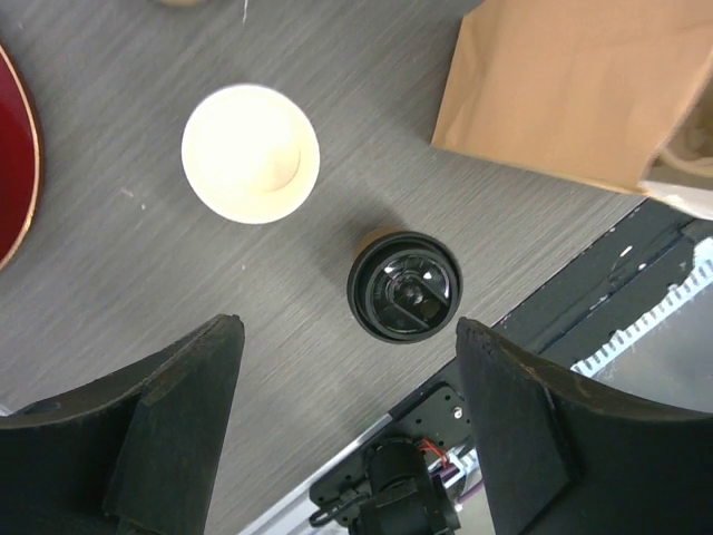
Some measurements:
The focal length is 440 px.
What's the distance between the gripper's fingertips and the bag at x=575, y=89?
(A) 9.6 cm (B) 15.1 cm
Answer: (B) 15.1 cm
